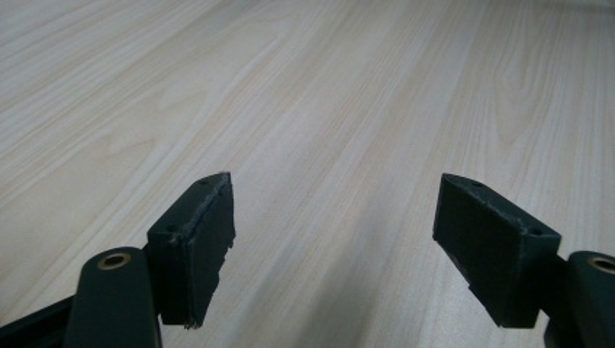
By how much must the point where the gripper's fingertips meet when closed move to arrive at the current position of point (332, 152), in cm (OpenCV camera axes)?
(0.4, -1.9, 5.4)

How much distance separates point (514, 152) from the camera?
174 millimetres

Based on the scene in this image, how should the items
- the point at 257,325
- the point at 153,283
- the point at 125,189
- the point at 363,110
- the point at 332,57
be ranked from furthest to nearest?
the point at 332,57
the point at 363,110
the point at 125,189
the point at 257,325
the point at 153,283

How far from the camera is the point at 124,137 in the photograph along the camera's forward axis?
0.166 meters

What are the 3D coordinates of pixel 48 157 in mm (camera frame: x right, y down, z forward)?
(-130, -9, 156)

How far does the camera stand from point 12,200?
0.143 meters

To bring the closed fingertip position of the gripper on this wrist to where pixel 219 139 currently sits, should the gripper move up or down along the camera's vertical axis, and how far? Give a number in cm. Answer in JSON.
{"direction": "up", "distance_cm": 2.6}

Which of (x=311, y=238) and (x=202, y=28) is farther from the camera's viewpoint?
(x=202, y=28)

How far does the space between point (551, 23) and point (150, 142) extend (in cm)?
30.4

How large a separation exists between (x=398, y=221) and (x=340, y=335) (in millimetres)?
57

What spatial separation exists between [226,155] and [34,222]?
0.088 m

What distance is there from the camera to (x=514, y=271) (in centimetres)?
6.8

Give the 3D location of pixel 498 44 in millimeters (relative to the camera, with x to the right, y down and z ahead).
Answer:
(139, -95, 227)

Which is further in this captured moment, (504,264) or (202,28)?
(202,28)

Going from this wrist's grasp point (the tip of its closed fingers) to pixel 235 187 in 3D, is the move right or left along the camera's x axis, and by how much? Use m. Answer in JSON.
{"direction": "left", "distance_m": 0.044}

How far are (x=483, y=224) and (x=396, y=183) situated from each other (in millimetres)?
81

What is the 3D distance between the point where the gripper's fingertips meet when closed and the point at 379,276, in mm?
46

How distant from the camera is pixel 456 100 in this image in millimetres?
193

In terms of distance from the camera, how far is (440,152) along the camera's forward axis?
0.561 feet

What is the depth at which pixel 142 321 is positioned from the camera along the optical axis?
0.165 feet

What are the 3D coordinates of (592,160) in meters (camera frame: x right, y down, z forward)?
(0.158, -0.008, 0.173)

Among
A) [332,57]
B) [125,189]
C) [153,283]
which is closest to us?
[153,283]

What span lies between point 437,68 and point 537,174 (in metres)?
0.090

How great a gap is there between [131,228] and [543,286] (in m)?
0.148

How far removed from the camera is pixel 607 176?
0.551ft

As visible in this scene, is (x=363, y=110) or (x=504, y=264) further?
(x=363, y=110)

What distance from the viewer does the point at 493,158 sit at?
171 mm
